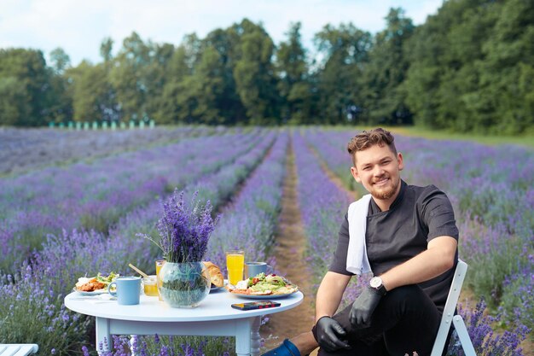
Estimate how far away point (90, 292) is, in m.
2.580
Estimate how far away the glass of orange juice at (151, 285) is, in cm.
256.8
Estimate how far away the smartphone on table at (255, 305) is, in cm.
231.4
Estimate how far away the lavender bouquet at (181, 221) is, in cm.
224.2
